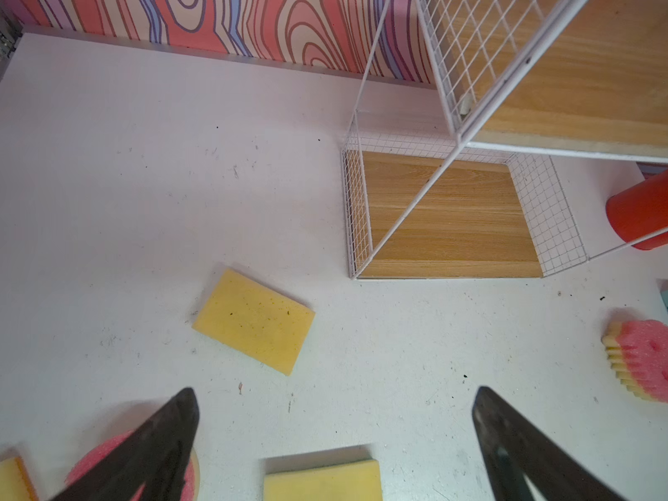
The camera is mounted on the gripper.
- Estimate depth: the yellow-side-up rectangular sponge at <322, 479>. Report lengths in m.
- 0.271m
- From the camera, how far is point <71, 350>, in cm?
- 28.4cm
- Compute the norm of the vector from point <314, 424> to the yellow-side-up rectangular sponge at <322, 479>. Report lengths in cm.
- 4.5cm
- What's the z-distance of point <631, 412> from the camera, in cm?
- 37.7cm
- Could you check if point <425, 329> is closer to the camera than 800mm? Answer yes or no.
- Yes
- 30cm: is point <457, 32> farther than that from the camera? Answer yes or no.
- No
